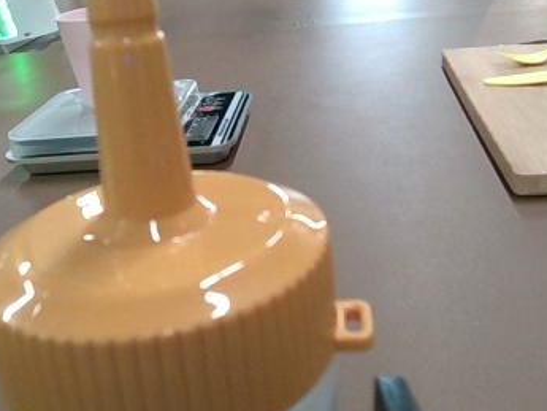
### Which would the camera see as farther away: the orange cap at (x=159, y=313) or the surface at (x=538, y=324)?
The surface at (x=538, y=324) lies farther out.

### Give me the depth of the surface at (x=308, y=80).
Roughly 69.7 centimeters from the viewpoint.

### I want to know how far the orange cap at (x=159, y=313) is from the surface at (x=308, y=80).
approx 63.7 centimeters

### Less than 4.5 centimeters between the lens and the surface at (x=78, y=316)? Answer yes or no.
No

